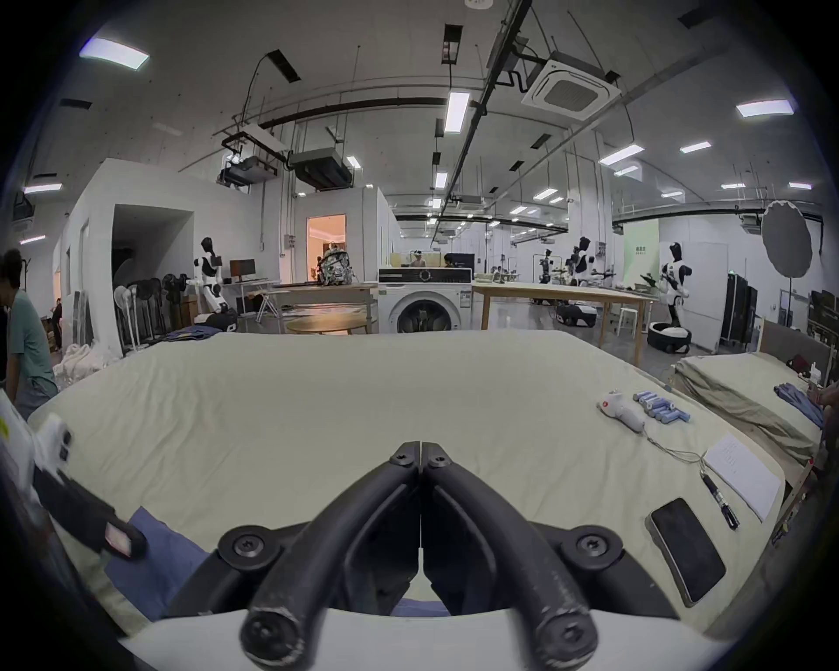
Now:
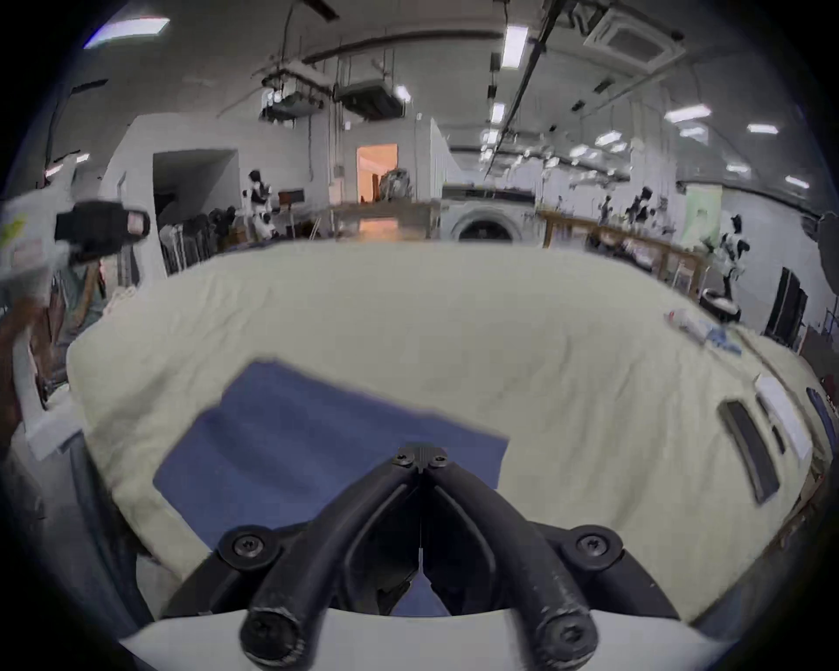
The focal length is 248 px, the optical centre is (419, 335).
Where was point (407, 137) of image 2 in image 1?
[355, 207]
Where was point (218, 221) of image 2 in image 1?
[171, 286]
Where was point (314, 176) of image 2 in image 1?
[266, 246]
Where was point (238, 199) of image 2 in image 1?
[190, 266]
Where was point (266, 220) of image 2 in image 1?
[216, 292]
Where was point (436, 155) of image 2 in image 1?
[383, 225]
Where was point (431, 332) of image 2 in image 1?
[337, 482]
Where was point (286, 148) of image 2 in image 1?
[240, 215]
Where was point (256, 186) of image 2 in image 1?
[207, 256]
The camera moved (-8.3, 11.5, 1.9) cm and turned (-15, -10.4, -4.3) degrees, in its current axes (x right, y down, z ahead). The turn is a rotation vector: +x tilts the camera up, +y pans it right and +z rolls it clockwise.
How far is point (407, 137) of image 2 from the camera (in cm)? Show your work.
Match in image 1: (355, 207)
Lens distortion: too large to triangulate
Depth by eye ~ 492.5 cm
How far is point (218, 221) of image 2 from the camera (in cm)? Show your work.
Match in image 1: (171, 286)
Lens distortion: too large to triangulate
Depth by eye ~ 329.0 cm
